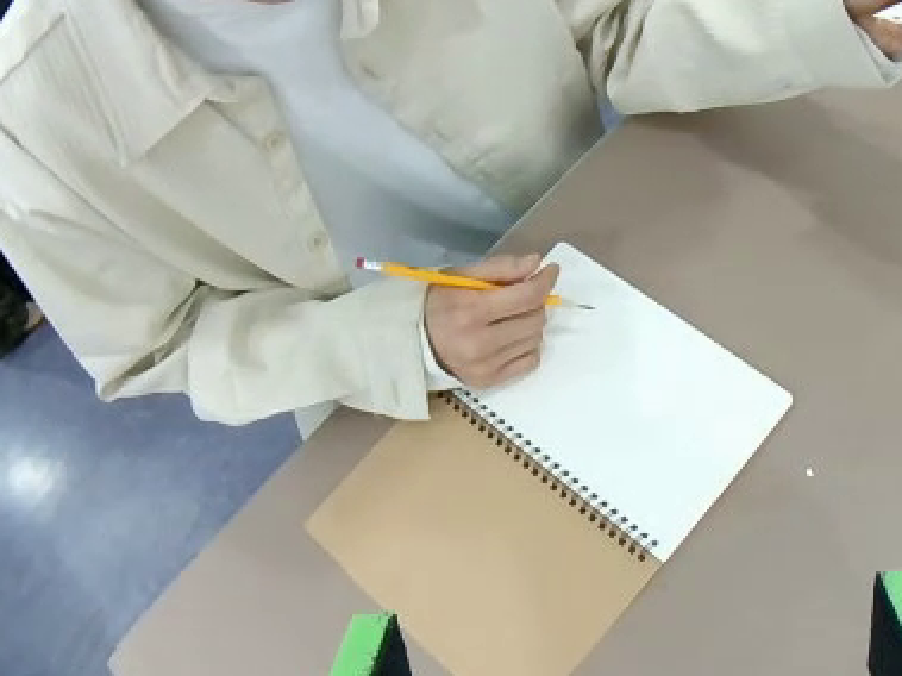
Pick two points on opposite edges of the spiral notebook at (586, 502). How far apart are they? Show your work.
Actual span ≈ 18.0 cm
Endpoints: (464, 391), (657, 567)
Apparent span = sqrt((657 - 464)^2 + (567 - 391)^2) = 261 px
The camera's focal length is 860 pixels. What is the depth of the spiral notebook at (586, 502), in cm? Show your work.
Distance = focal length * actual span / apparent span = 860 * 18.0 / 261 = 59.3 cm
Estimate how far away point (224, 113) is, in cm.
48.3
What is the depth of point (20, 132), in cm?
44.1
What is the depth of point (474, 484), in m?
0.57
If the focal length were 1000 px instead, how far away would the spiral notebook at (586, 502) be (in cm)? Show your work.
Distance = focal length * actual span / apparent span = 1000 * 18.0 / 261 = 69.0 cm
